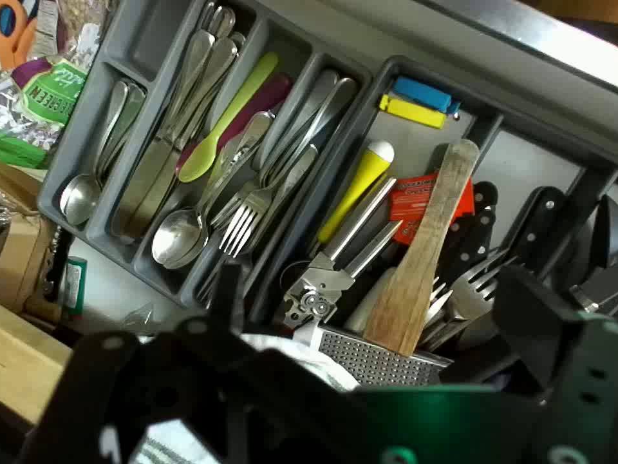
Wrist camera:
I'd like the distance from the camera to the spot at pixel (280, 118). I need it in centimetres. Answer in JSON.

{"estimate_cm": 43.2}

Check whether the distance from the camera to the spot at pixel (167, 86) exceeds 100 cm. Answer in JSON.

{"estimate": false}

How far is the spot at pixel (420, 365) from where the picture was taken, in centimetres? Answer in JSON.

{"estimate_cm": 45.6}

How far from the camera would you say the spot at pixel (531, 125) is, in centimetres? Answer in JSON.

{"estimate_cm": 41.0}

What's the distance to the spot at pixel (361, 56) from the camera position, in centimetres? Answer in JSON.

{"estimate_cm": 41.8}

